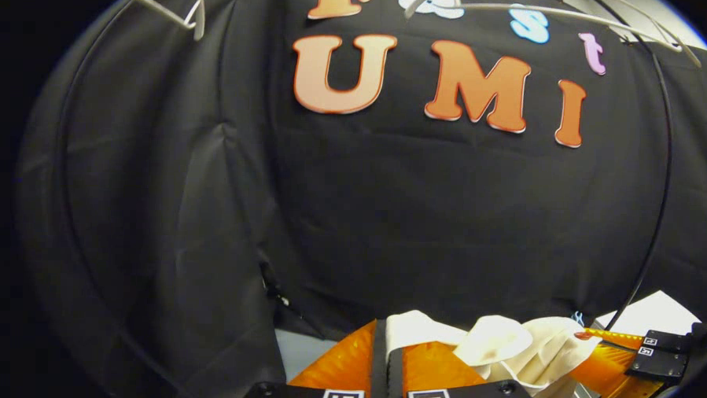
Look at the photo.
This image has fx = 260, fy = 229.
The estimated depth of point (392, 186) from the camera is 746 millimetres.
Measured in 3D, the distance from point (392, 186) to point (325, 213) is 243 millimetres.
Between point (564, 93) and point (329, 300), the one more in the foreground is point (564, 93).
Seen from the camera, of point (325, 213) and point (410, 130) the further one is point (325, 213).
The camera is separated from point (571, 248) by 672 millimetres.
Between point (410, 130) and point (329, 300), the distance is 795 millimetres.
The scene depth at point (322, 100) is 710 millimetres.
